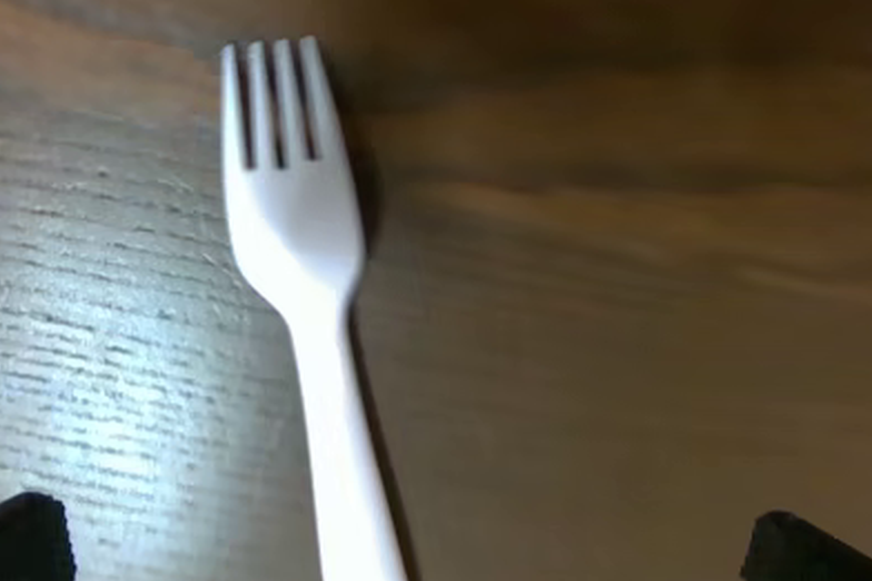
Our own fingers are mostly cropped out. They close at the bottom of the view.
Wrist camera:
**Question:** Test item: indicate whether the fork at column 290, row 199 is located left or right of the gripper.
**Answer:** Left, judging by the image.

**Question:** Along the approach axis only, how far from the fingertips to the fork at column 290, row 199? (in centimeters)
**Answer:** About 6.0 centimeters.

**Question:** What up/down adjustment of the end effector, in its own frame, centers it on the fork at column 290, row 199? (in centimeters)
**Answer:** Move 3.1 centimeters up.

